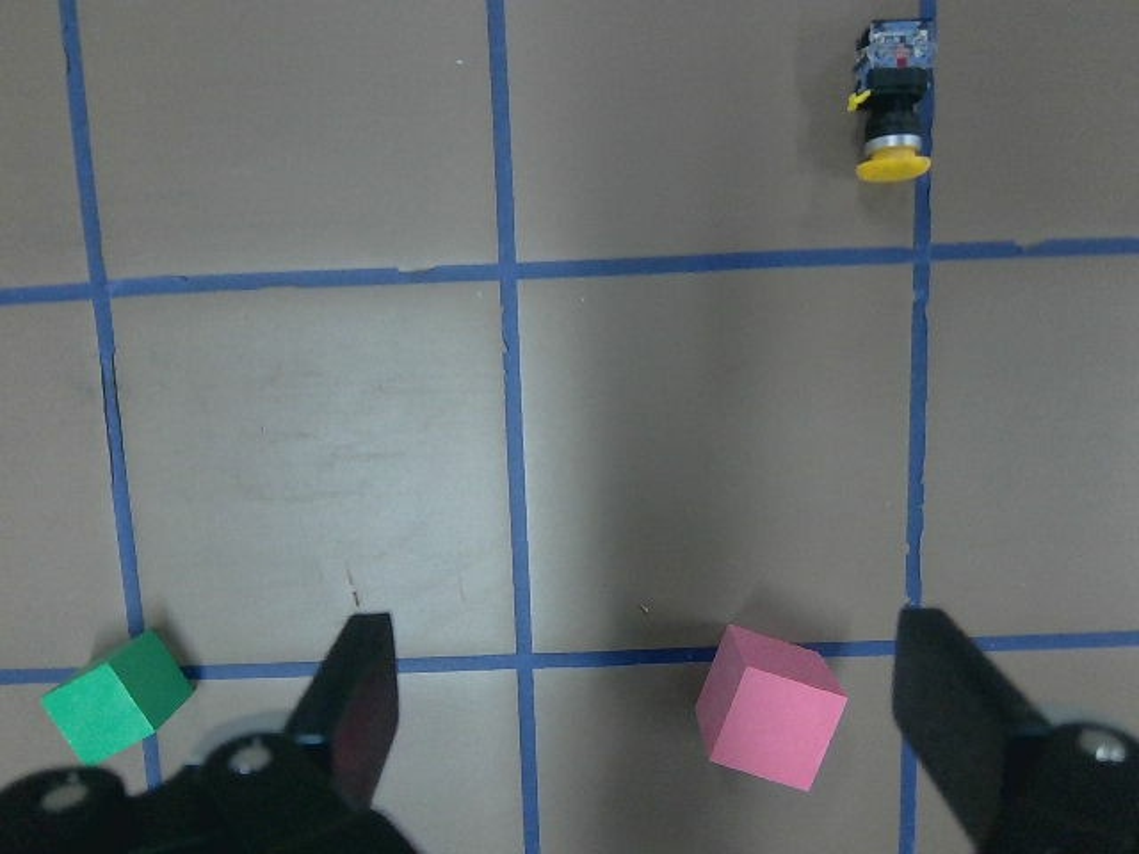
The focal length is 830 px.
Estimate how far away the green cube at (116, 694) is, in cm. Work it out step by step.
Actual size ≈ 5.1 cm
Endpoints: (94, 662), (145, 736)
Size in pixels = √((145 − 94)² + (736 − 662)²) = 90 px
Distance = focal length × actual size ÷ size in pixels = 830 × 5.1 ÷ 90 = 47.0 cm
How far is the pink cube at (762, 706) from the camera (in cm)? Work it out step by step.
Actual size ≈ 7.7 cm
Endpoints: (706, 685), (834, 733)
Size in pixels = √((834 − 706)² + (733 − 685)²) = 137 px
Distance = focal length × actual size ÷ size in pixels = 830 × 7.7 ÷ 137 = 46.6 cm
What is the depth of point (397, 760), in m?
0.522
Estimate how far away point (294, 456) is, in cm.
49.5
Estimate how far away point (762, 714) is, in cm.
45.3
